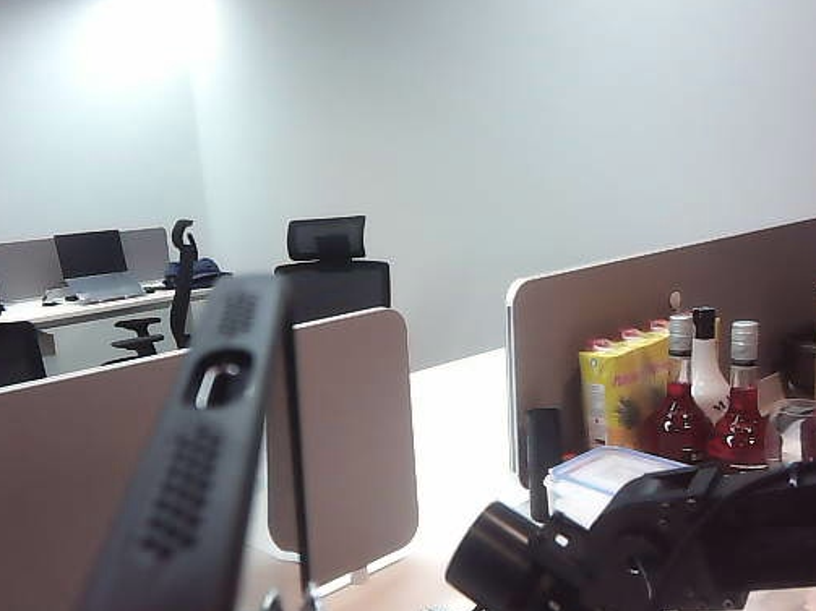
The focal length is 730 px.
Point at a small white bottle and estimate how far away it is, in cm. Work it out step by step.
Location: (711, 389)
Opposite edges: (710, 308), (710, 420)
Apparent size = 420 - 308 = 112 px
Real size ≈ 16.0 cm
Depth = focal length · real size / apparent size = 730 · 16.0 / 112 = 104.3 cm
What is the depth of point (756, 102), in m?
2.082
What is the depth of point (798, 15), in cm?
195.5
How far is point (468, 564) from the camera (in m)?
0.429
